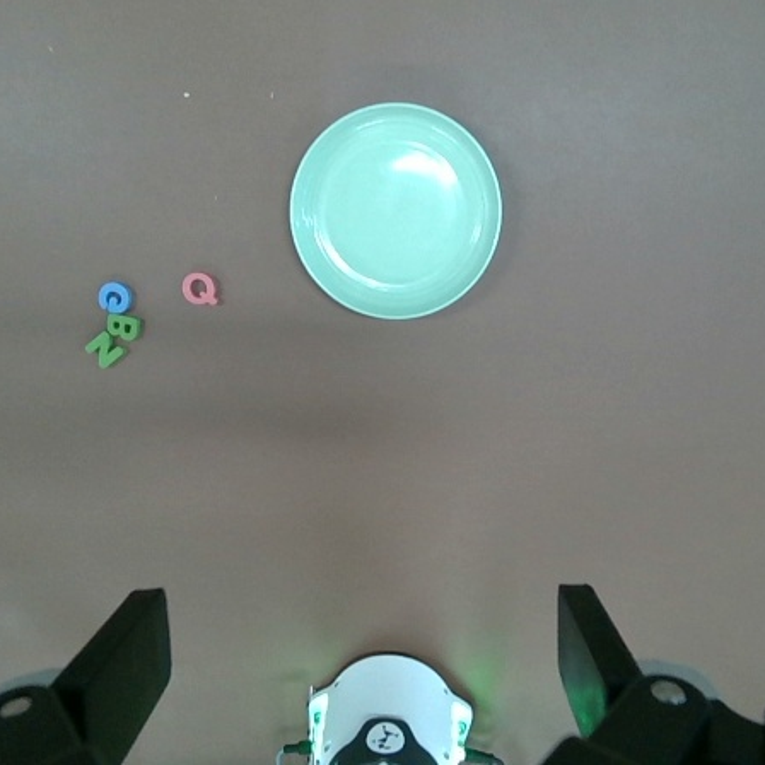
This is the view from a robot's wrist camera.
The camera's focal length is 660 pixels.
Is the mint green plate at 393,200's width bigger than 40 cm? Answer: No.
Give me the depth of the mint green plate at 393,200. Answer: Approx. 635 mm.
